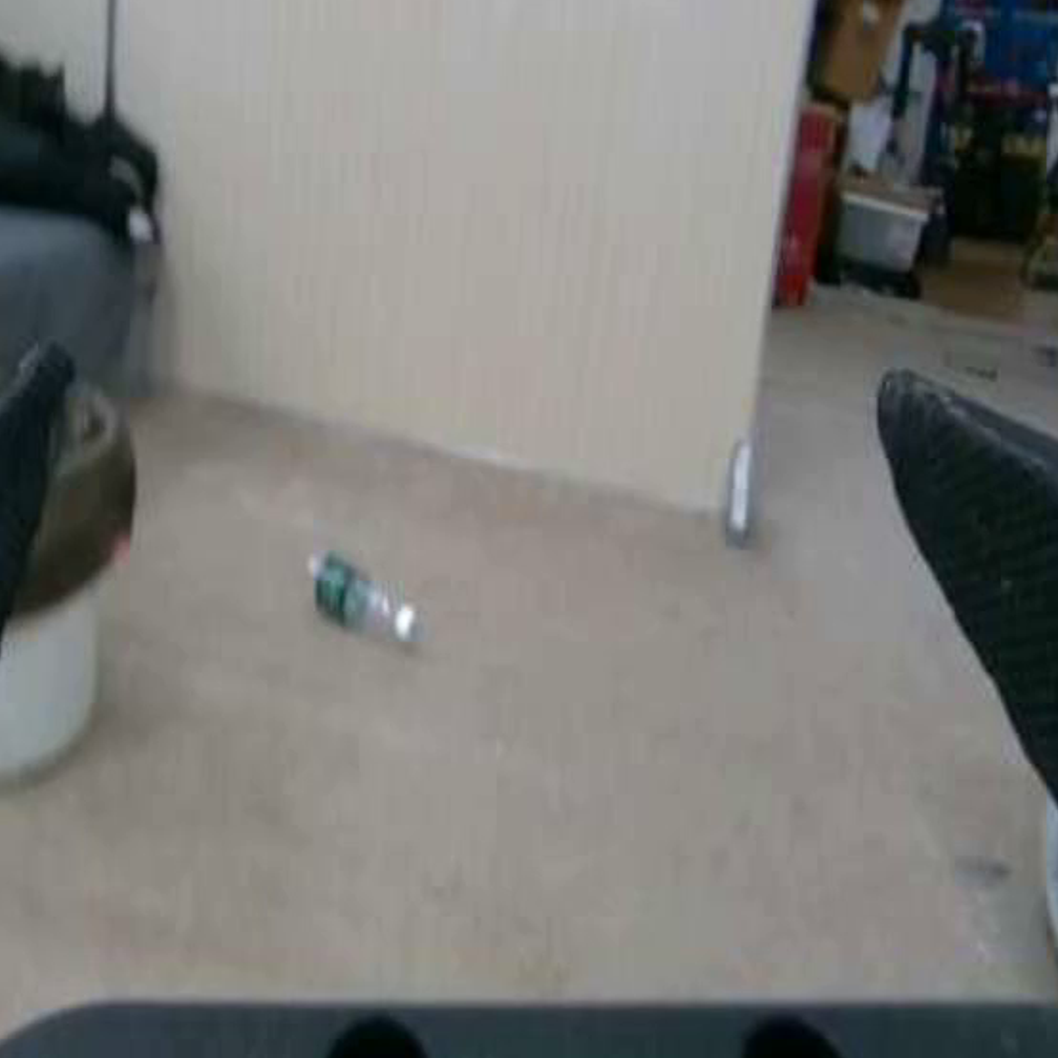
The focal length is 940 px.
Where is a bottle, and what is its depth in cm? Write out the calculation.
Position in the image: (350, 600)
Edge pixels: (309, 569), (412, 643)
Size in the image = √((412 - 309)² + (643 - 569)²) = 127 px
Actual size ≈ 16.0 cm
Depth = focal length · actual size / size in the image = 940 · 16.0 / 127 = 118.4 cm
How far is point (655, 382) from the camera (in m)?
1.77
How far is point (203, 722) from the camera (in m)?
1.06
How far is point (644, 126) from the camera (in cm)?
169.8
